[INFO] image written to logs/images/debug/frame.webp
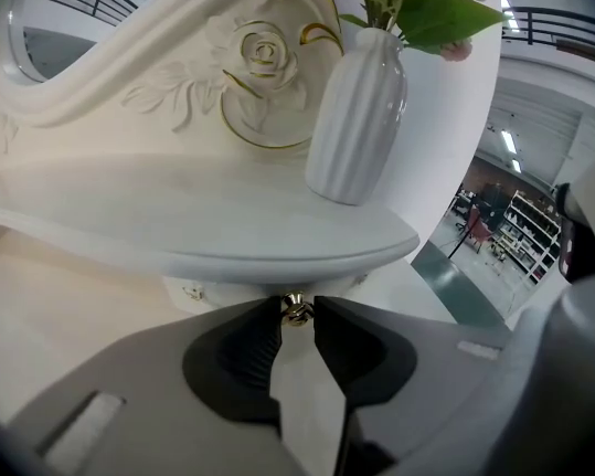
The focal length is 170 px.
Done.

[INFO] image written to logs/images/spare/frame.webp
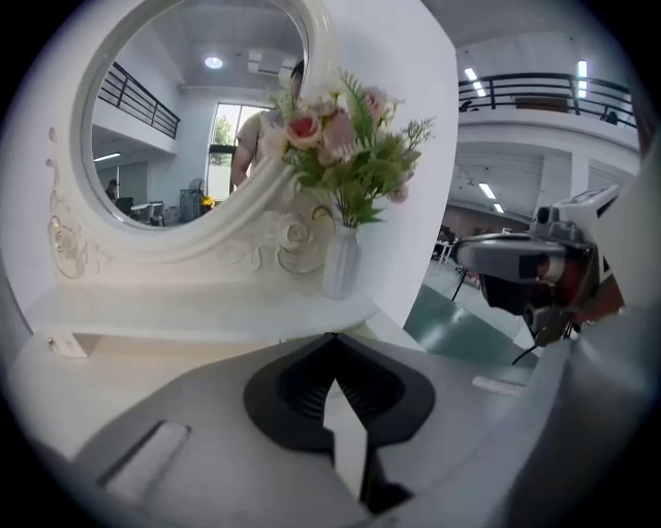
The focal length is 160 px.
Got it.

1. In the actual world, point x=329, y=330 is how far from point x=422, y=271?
~63.0 centimeters
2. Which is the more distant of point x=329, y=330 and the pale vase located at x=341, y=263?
Farther: the pale vase located at x=341, y=263
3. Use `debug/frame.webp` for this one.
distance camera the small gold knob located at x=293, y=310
Estimated at 10.1 centimeters.
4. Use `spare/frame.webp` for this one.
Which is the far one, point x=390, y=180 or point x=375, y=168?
Point x=390, y=180, I'd say.
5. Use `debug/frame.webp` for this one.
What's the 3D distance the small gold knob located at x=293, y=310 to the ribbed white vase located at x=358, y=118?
Roughly 12.5 centimeters in a straight line.
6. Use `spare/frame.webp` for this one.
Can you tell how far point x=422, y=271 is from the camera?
It's roughly 67.1 centimeters from the lens.
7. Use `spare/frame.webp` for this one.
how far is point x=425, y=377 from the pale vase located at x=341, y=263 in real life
That's roughly 20.3 centimeters.
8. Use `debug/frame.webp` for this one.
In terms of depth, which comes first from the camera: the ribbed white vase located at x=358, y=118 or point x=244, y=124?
The ribbed white vase located at x=358, y=118 is closest.
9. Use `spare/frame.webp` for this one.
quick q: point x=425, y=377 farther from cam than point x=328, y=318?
No.
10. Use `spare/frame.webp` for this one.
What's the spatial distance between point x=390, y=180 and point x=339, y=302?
Looks like 22.0 centimeters.
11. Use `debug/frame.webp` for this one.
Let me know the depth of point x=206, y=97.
Estimated at 10.4 centimeters.
